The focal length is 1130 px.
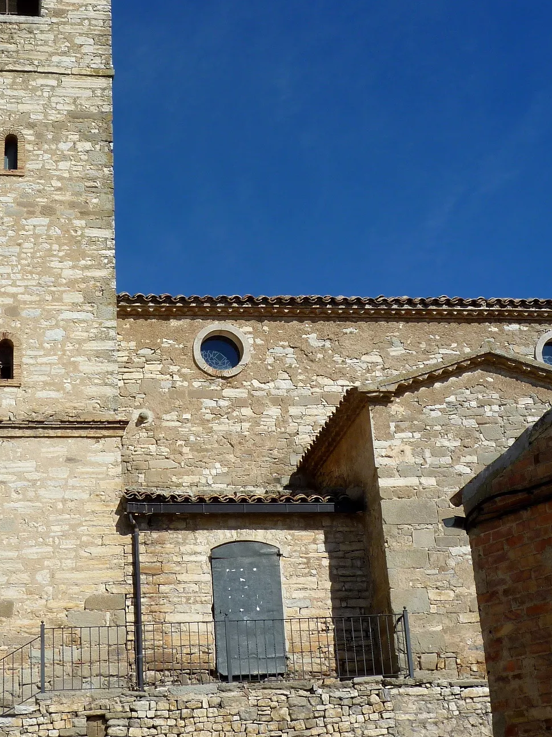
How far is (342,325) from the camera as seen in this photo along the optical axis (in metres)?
19.9

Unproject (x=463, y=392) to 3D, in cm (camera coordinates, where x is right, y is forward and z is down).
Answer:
(272, 1651, 35)

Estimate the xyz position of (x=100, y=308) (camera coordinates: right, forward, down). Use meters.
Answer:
(-2.63, 16.78, -0.90)

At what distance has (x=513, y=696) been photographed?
346 inches

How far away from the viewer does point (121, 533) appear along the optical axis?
15611 millimetres

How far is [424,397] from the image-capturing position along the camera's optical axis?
642 inches

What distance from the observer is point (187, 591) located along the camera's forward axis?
15861 mm

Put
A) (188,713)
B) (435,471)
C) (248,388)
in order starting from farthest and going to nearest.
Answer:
(248,388), (435,471), (188,713)

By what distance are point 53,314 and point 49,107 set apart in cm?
365

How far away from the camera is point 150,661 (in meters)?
15.3

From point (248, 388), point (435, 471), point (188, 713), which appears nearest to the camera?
point (188, 713)

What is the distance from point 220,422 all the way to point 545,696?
10707 mm

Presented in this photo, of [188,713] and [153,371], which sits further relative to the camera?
[153,371]

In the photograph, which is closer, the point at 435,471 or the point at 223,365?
the point at 435,471

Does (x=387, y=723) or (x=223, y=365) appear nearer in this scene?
(x=387, y=723)

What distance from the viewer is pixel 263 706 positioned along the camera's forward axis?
13.6 metres

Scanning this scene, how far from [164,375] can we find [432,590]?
5.94 metres

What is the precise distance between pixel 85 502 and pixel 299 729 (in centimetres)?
428

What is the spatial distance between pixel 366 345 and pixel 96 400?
5.59m

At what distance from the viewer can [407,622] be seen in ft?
49.1

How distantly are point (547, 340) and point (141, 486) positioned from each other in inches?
308

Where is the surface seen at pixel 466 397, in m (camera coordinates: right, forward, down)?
(2.75, 16.50, 0.41)

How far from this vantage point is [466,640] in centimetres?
1514
